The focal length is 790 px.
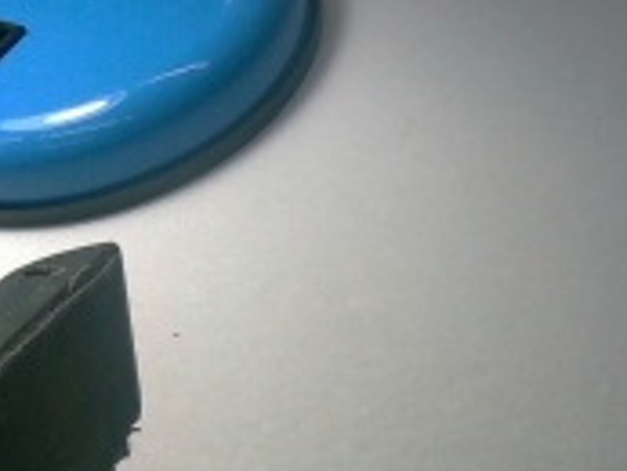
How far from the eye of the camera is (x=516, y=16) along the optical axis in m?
0.233

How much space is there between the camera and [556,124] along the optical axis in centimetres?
20.3

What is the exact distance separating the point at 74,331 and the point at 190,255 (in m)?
0.115

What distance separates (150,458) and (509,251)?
0.092m

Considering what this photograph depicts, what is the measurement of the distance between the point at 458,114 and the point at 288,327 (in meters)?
0.077

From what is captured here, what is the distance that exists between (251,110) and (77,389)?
143mm

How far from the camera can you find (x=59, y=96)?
8.18 inches

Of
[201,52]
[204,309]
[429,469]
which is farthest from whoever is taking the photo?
[201,52]

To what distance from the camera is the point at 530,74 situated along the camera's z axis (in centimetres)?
21.6

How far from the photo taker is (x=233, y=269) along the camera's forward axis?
0.193 m

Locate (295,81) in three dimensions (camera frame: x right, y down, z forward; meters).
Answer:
(-0.004, -0.043, 0.226)

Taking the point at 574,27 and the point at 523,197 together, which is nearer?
the point at 523,197

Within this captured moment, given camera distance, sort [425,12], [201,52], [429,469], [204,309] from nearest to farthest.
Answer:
1. [429,469]
2. [204,309]
3. [201,52]
4. [425,12]

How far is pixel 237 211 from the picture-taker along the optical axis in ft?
0.669

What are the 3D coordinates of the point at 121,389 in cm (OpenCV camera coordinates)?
(-2.1, 1.8, 9.1)

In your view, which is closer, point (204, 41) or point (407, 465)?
point (407, 465)

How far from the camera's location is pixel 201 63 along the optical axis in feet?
0.685

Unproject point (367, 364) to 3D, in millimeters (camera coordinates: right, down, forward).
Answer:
(12, 28, 170)

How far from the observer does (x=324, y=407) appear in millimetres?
166

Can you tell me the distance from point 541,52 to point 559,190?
5.1 centimetres

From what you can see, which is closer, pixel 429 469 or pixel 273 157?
pixel 429 469

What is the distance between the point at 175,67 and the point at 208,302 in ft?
0.205

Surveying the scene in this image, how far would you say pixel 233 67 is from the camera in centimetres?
21.1
